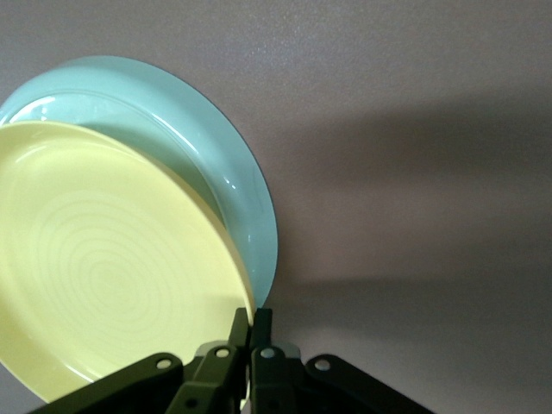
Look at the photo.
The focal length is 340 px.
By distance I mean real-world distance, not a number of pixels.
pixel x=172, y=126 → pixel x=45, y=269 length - 132 millimeters
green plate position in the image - x=191, y=139
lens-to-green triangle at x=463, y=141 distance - not visible
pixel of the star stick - star stick not found
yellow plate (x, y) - x=104, y=276
